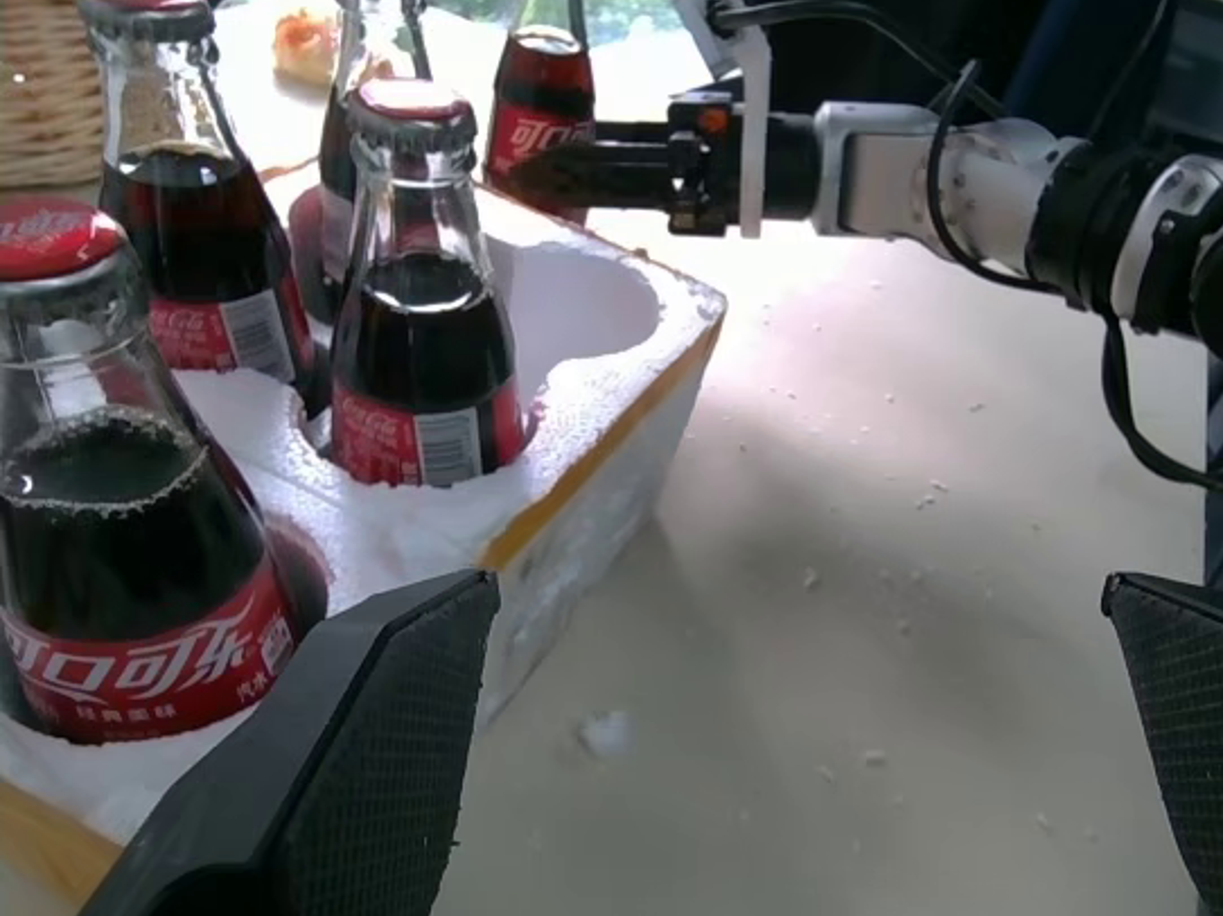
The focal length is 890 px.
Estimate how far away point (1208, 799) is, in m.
0.082
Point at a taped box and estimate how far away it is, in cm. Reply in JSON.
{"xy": [614, 303], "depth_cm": 32.0}
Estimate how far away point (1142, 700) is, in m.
0.095
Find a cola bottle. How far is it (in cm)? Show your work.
Position in the image: (423, 371)
Opposite edges: (427, 82), (427, 483)
Apparent span = 483 - 82 = 401 px
Actual span ≈ 9.7 cm
Depth = focal length * actual span / apparent span = 890 * 9.7 / 401 = 21.5 cm
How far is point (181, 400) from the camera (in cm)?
15.8
